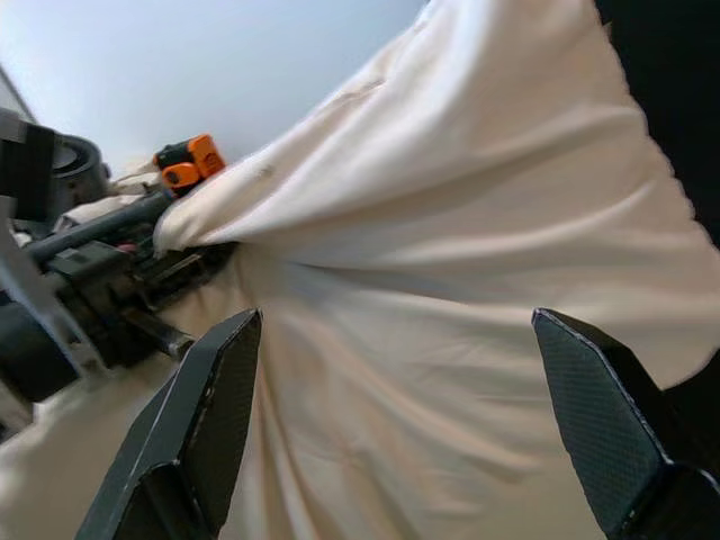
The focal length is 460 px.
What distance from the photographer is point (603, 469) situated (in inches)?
3.12

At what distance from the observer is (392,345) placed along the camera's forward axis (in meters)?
0.208

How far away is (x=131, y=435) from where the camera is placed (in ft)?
0.228

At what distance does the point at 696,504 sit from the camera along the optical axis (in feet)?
0.213

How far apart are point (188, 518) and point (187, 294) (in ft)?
0.476

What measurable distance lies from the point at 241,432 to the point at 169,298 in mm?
126

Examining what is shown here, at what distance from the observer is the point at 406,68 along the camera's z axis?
0.593ft

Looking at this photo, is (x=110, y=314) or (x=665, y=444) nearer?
(x=665, y=444)

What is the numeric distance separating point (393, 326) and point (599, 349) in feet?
0.416

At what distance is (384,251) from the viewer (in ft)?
0.626

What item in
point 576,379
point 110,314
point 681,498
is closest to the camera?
point 681,498

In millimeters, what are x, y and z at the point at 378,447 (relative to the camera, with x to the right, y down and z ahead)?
(9, 83, 208)

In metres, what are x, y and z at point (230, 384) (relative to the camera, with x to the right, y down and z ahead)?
(-0.024, 0.022, 0.085)

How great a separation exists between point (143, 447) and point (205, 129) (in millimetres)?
854

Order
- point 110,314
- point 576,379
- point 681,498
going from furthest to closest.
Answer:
point 110,314
point 576,379
point 681,498

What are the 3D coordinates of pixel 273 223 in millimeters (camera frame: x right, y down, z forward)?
(-33, -16, 180)

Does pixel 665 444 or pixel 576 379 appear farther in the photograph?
pixel 576 379

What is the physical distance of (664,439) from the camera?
0.219 feet

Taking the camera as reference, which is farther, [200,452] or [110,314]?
[110,314]

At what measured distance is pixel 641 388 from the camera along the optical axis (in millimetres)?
74

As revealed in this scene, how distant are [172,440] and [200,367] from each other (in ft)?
0.049

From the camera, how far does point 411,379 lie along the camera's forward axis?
20.8cm
